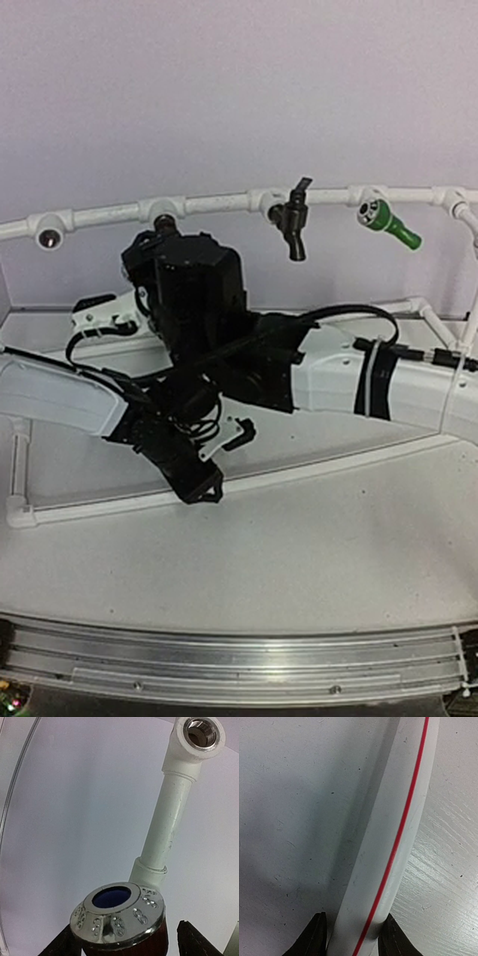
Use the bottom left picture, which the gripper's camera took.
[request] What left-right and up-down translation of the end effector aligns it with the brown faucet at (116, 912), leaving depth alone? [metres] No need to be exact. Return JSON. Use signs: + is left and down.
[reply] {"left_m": 0.01, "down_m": -0.03}
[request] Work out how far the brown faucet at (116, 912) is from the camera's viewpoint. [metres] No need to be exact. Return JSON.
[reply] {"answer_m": 0.07}
